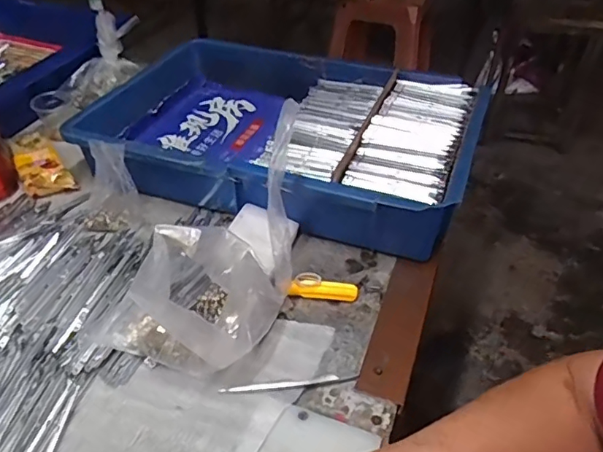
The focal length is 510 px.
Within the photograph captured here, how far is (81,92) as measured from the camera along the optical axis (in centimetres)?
71.6

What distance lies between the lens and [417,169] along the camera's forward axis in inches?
20.20

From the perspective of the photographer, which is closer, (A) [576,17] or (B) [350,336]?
(B) [350,336]

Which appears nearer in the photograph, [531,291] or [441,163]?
[441,163]

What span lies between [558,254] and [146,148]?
119.2cm

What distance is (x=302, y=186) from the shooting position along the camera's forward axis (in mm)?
481

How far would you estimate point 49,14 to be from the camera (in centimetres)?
86.9

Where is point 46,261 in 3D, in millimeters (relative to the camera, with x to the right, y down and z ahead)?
(-230, 32, 464)

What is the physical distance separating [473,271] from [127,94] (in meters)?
0.979

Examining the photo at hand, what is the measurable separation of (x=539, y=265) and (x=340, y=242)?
976 millimetres

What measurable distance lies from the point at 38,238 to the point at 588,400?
47.3 cm

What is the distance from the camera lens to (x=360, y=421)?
381 mm

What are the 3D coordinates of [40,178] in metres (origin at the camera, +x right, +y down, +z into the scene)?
(-0.288, -0.053, 0.568)

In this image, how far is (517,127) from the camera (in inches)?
66.35

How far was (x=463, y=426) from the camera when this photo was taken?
0.302 m

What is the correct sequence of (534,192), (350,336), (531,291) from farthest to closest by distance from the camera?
(534,192) > (531,291) > (350,336)

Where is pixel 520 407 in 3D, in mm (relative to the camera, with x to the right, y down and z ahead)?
(130, 109, 307)

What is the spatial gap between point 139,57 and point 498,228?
160.1cm

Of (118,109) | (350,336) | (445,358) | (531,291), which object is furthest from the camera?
(531,291)

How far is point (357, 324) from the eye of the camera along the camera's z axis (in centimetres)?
44.8

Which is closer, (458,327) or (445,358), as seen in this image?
(445,358)

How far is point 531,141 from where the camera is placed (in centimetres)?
166.2
